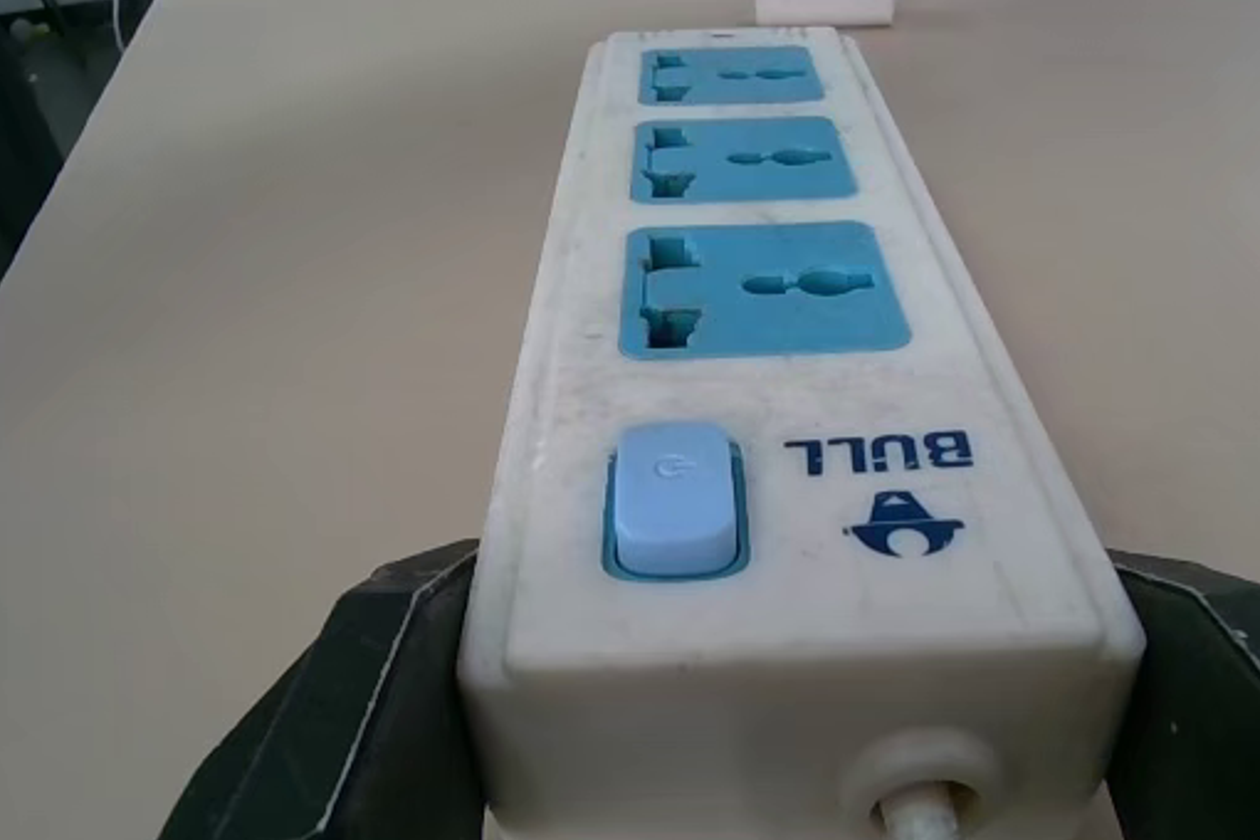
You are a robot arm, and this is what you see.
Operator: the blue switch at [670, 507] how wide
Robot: Around 1.2 cm
